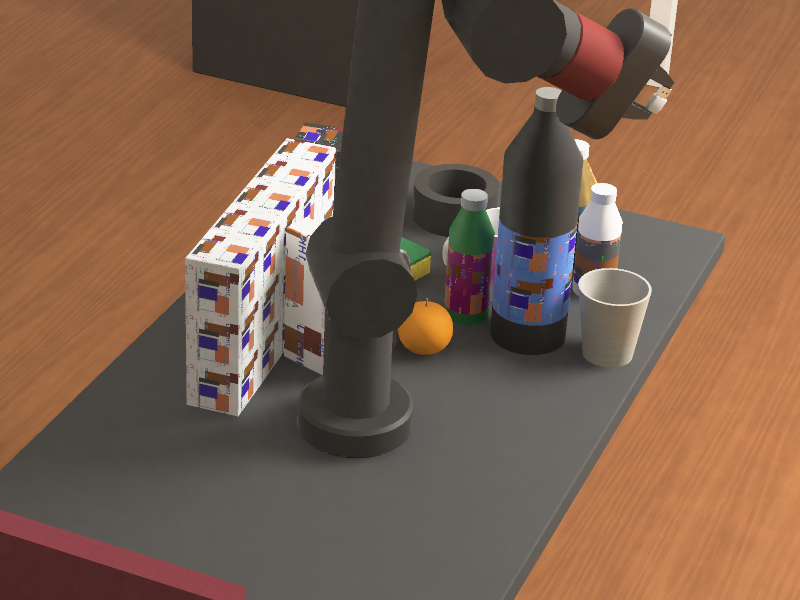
The box at column 249, row 277 is how far from the camera (centimeters)? Leave out the unit.
Answer:
218
If you stretched a string from the bottle at column 598, row 234 straight to the box at column 249, row 277, how long would it be (centimeters)? Leave out the unit.
Answer:
47
Need depth of the plug at column 658, row 99 from the camera. Answer in centimeters. Leave out the unit.
Answer:
211
Which is nearer in depth, pixel column 188, row 37 or the bottle at column 598, row 234?
Answer:
bottle at column 598, row 234
How far into the scene is pixel column 283, row 153, counting from the camera (centimeters)? Leave out the unit.
Answer:
237
Quick one: depth of pixel column 226, row 532 (centimeters)? Leave out the unit.
Answer:
206
I need the actual distance from pixel column 188, row 37 to pixel column 539, row 449, not the on-screen one. Answer in centimeters. Leave out the unit.
Answer:
254
